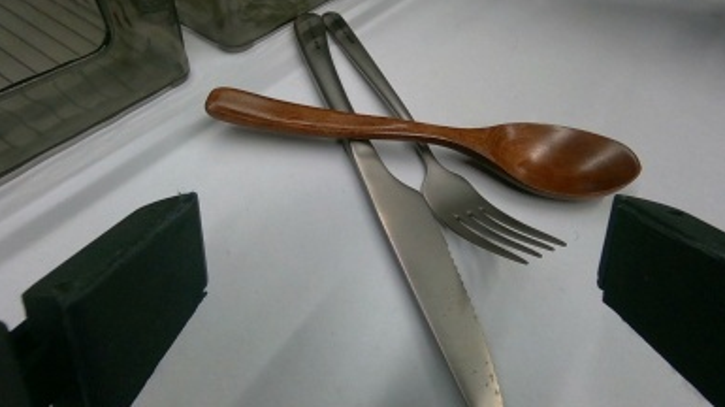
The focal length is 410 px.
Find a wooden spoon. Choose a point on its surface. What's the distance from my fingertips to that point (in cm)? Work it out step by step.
Where the fingertips would meet: at (400, 208), depth ≈ 11.4 cm
Wooden spoon: at (418, 132), depth ≈ 17.3 cm
Ahead = object depth − fingertip depth = 17.3 − 11.4 = 5.9 cm
Right of the fingertips ≈ 1.3 cm
Down from the fingertips ≈ -2.8 cm
Straight-line distance = √(ahead² + right² + down²) = √(5.9² + 1.3² + (-2.8)²) = 6.7 cm
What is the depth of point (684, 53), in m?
0.27
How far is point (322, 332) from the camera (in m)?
0.13
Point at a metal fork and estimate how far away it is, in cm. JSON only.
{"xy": [454, 200], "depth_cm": 16.5}
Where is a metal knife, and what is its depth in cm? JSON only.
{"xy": [409, 228], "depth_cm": 15.4}
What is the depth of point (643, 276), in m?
0.07
